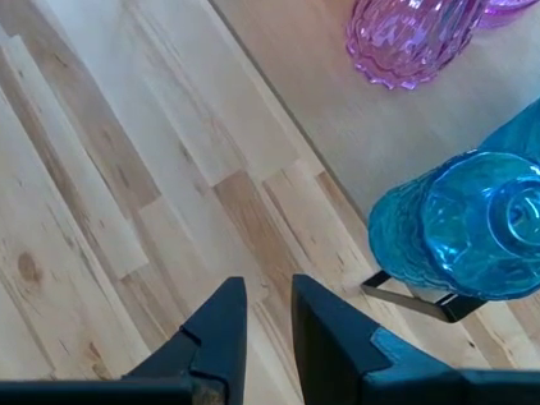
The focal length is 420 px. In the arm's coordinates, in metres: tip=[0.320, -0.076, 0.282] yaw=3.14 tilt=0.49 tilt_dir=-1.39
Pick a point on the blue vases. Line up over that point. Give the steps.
Blue vases: at (484, 222)
Going straight down, the gripper lands at: (269, 277)
Gap right in the image ~ 0.078 m
Gap up in the image ~ 0.023 m
Image right, in the arm's axes = (cos(yaw), sin(yaw)) = (cos(3.14), sin(3.14)) = (-1.000, 0.002)
Image up, in the arm's axes = (-sin(yaw), cos(yaw)) = (-0.002, -1.000)
Move = gap right * image right + gap up * image up = 0.078 * (-1.000, 0.002) + 0.023 * (-0.002, -1.000) = (-0.078, -0.023) m
Target = tip + move = (0.320, -0.076) + (-0.078, -0.023) = (0.242, -0.099) m
Length of the move = sqrt((-0.078)**2 + (-0.023)**2) = 0.081 m
Already lined up (within 0.02 m)? 0.081 >= 0.02, so no
